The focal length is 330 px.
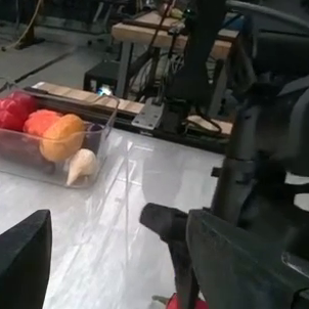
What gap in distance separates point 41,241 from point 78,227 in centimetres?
38.1

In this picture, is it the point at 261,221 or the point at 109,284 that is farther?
the point at 109,284

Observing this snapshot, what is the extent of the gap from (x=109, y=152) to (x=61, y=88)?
0.339m

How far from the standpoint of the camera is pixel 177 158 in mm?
685

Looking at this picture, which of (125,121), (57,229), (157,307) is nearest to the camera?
(157,307)

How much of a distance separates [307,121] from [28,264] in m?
0.216

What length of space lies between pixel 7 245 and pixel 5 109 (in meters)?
0.579

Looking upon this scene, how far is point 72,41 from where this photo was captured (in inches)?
192.56

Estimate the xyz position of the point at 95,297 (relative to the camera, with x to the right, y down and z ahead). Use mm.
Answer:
(-65, 159, 357)

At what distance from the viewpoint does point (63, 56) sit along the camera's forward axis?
4431 millimetres

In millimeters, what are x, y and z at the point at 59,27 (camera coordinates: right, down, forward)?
(-1410, -1900, 4829)

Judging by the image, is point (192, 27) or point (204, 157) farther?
point (204, 157)

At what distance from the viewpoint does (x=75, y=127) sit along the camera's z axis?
21.08 inches

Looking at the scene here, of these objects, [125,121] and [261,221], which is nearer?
[261,221]

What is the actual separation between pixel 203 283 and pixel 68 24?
17.224ft

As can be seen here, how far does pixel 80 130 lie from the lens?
0.543 meters

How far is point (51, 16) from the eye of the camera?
4742 millimetres

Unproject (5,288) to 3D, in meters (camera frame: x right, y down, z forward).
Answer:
(-0.028, 0.026, 0.059)

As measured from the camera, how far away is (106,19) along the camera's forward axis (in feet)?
15.503

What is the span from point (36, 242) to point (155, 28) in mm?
2203

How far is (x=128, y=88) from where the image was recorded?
2.342 meters

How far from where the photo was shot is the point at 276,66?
1.006 feet

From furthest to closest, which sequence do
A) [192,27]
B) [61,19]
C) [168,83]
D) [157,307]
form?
[61,19] > [168,83] > [192,27] > [157,307]
